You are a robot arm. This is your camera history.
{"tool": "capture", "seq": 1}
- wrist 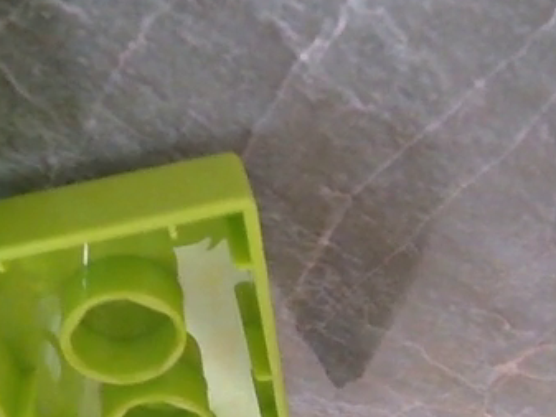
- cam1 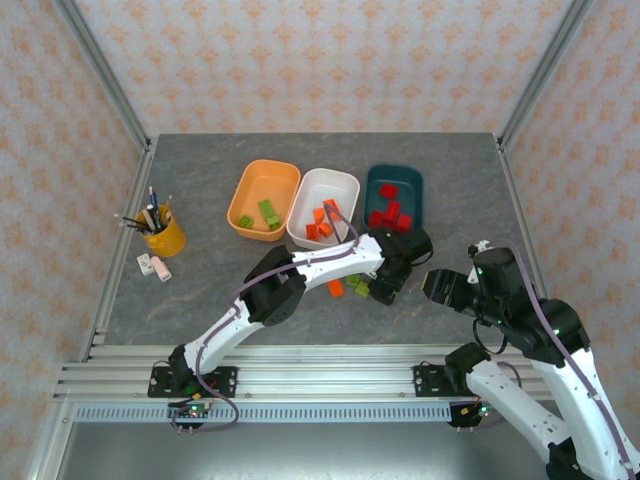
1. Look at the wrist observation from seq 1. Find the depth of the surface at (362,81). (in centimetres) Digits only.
7.0
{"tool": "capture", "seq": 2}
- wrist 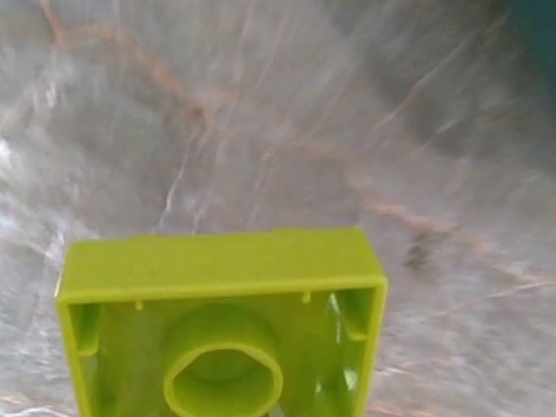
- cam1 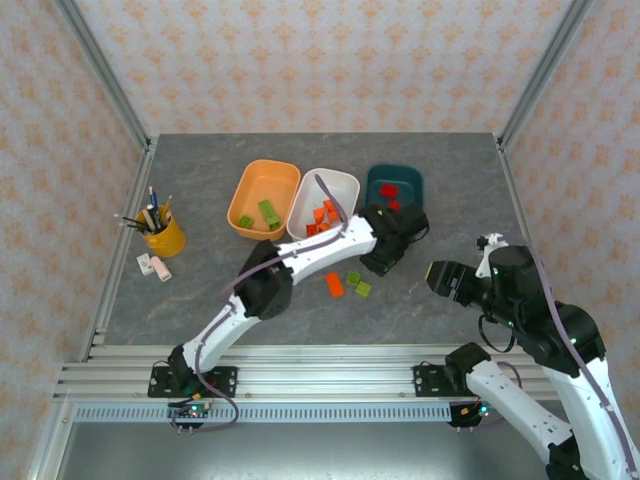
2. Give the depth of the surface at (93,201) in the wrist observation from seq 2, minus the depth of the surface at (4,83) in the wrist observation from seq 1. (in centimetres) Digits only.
6.6
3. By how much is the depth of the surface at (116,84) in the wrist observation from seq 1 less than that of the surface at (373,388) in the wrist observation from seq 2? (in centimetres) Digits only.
10.8
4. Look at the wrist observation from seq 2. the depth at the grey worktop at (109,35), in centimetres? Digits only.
11.6
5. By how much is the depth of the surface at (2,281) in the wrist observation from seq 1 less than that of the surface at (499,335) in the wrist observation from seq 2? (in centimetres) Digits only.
11.4
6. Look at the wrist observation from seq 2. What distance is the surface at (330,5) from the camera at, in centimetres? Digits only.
12.7
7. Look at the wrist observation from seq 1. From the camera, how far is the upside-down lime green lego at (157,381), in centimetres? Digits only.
7.2
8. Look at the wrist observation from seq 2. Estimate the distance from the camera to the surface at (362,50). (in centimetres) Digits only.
13.3
